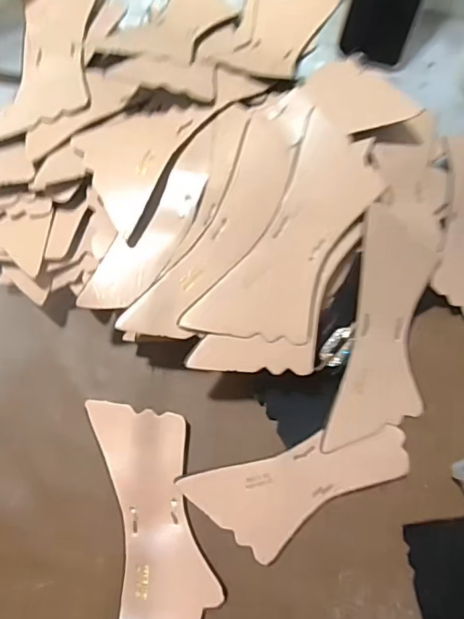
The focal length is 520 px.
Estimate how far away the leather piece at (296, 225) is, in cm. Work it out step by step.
Edges: (316, 108), (202, 348)
Actual span ≈ 23.0 cm
Apparent span = √((316 - 202)² + (348 - 108)²) = 266 px
Distance = focal length × actual span / apparent span = 520 × 23.0 / 266 = 45.0 cm
